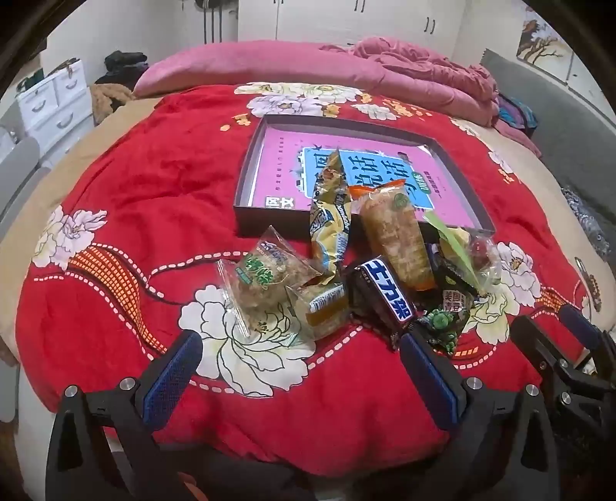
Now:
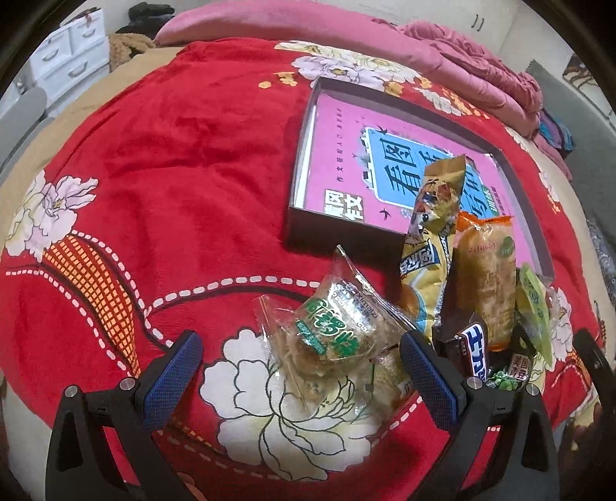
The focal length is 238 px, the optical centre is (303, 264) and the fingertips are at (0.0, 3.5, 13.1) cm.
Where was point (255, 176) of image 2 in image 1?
[217, 194]
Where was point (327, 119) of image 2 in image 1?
[271, 147]
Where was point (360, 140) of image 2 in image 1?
[297, 158]
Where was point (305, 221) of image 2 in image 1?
[247, 214]
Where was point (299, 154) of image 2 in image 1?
[243, 175]
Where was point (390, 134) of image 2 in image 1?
[324, 149]
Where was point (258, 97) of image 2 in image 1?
[220, 138]
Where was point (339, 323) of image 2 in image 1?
[260, 264]
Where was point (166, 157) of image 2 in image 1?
[156, 191]
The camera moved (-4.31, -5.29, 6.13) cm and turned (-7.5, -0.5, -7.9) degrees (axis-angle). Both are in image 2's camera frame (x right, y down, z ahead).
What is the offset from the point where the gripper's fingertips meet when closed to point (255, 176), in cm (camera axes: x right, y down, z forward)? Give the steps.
In image 1: (217, 194)
Lens distortion: too large to triangulate
Depth ≈ 17.6 cm
Right of the camera ≈ -3.8 cm
Down from the camera ≈ -6.9 cm
Offset = (right, down, depth) - fingertips = (-3.8, -6.9, 17.6) - (0.0, 3.5, 13.1) = (-3.8, -10.4, 4.5) cm
If I closed now, would that point be between the fingertips? no
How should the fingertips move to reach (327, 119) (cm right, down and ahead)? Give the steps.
In image 1: (271, 147)
Lens distortion: too large to triangulate
Depth ≈ 22.5 cm
Right of the camera ≈ 2.6 cm
Down from the camera ≈ -15.9 cm
Offset = (right, down, depth) - fingertips = (2.6, -15.9, 22.5) - (0.0, 3.5, 13.1) = (2.6, -19.4, 9.4) cm
If I closed now, would that point be between the fingertips? no
